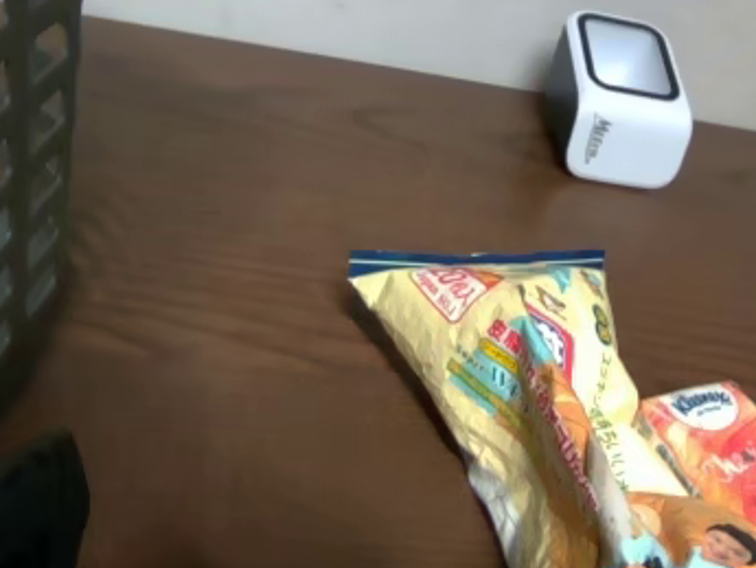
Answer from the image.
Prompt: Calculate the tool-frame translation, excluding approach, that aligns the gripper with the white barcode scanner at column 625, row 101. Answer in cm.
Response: Right by 13.6 cm, then down by 6.8 cm.

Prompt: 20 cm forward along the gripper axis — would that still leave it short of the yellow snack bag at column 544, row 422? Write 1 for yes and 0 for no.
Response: 0

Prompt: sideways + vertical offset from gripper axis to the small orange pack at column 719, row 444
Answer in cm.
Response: Right by 12.3 cm, then down by 14.2 cm.

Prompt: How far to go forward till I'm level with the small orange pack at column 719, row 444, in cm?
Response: 15.7 cm.

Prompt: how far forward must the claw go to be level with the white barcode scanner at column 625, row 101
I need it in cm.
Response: 41.0 cm.

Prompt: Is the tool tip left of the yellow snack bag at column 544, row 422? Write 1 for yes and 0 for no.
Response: 1

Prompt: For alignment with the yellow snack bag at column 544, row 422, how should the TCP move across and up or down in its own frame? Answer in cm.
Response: Right by 4.2 cm, then down by 10.2 cm.

